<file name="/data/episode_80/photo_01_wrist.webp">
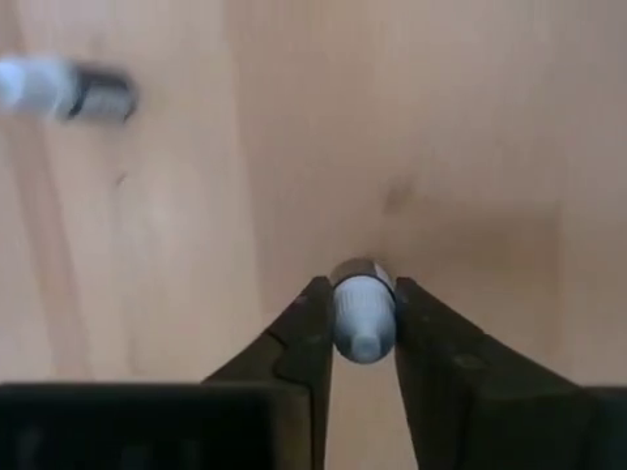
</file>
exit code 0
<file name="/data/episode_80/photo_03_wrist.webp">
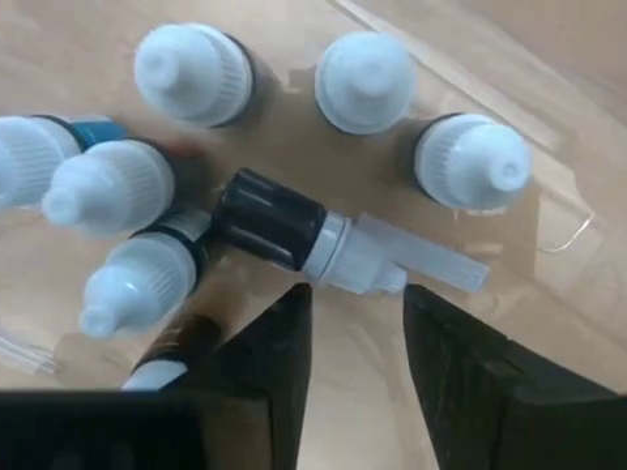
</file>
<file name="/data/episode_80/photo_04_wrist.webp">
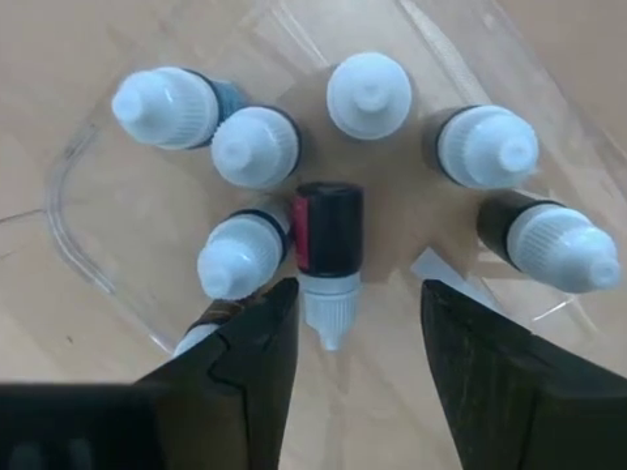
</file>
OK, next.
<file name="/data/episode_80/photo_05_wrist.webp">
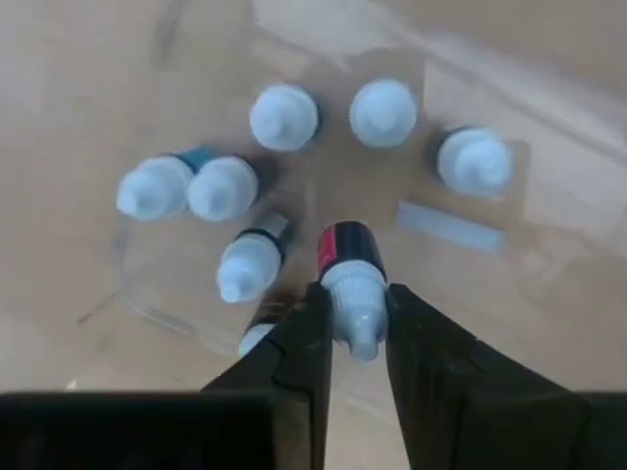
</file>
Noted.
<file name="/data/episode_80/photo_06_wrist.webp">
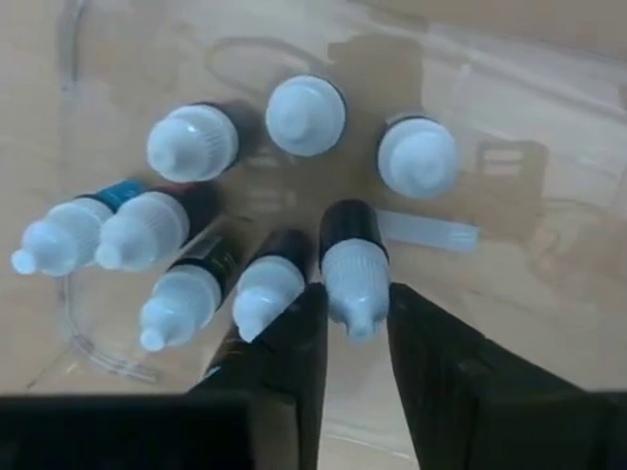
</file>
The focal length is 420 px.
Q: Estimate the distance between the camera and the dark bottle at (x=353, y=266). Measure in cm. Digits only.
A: 10.5
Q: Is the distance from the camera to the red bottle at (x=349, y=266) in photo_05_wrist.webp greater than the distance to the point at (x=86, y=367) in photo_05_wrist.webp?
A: no
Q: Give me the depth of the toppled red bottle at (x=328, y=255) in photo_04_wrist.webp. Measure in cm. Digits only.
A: 11.6
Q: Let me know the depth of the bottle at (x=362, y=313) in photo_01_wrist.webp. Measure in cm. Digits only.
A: 9.0
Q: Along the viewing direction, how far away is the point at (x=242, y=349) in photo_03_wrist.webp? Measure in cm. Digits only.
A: 6.7
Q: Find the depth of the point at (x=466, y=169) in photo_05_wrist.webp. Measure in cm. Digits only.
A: 10.4
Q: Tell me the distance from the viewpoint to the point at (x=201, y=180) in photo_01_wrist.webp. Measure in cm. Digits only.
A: 16.0
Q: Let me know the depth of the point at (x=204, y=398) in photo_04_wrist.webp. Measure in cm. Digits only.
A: 3.9
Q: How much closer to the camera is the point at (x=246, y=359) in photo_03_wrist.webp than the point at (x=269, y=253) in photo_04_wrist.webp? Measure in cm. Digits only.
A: 3.7
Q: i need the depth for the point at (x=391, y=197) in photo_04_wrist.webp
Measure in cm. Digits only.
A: 12.8
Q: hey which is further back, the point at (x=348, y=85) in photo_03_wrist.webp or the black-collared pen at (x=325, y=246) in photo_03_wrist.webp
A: black-collared pen at (x=325, y=246) in photo_03_wrist.webp
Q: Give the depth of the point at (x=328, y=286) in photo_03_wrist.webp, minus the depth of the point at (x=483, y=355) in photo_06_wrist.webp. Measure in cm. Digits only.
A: 5.5
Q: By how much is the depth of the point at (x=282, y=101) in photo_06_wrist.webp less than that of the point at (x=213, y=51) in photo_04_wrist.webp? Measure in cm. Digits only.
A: 3.3
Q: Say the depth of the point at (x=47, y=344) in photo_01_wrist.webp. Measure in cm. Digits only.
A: 22.0
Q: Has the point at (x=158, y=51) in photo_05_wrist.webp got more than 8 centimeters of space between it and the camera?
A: yes
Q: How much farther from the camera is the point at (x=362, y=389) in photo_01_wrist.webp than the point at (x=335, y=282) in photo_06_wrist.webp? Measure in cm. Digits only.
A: 5.0
